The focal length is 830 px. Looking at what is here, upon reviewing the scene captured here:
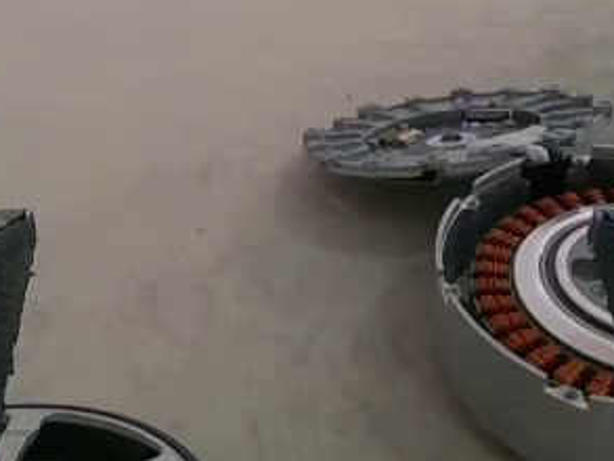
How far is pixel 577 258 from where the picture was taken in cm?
20.1

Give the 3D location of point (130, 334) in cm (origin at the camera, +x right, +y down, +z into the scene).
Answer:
(-4.9, 2.8, 22.8)

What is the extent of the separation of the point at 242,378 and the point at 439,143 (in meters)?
0.100

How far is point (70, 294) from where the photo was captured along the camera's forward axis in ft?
0.802

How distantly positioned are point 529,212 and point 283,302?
0.070m

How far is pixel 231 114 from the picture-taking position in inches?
13.01

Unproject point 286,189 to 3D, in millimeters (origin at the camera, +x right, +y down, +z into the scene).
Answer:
(-8, -14, 281)

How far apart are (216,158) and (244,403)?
0.398ft

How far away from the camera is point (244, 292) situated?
23.9 cm

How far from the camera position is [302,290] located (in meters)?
0.237

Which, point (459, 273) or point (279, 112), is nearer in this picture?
point (459, 273)

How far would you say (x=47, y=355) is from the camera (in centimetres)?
22.3

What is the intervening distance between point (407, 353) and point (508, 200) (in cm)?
5.1

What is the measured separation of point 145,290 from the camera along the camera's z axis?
0.799ft

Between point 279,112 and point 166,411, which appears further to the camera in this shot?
point 279,112

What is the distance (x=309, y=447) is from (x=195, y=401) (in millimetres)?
31

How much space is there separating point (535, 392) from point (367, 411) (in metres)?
0.043

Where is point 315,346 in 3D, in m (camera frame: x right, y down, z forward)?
(0.002, 0.030, 0.219)

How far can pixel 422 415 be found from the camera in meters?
0.197

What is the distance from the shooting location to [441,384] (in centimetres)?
20.5
